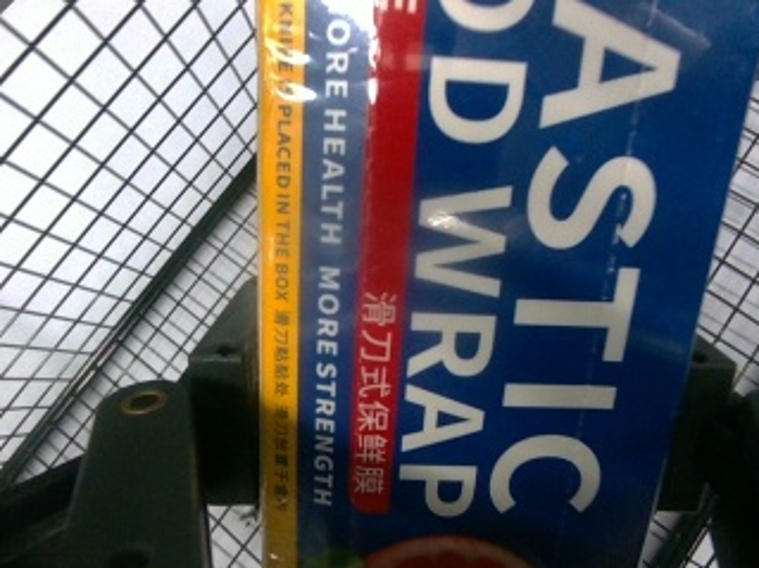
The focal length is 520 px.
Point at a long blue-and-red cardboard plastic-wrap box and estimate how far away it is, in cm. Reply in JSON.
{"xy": [546, 272], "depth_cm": 5.4}
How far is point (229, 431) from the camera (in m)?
0.063
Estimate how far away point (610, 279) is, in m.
0.054
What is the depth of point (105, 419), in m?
0.059
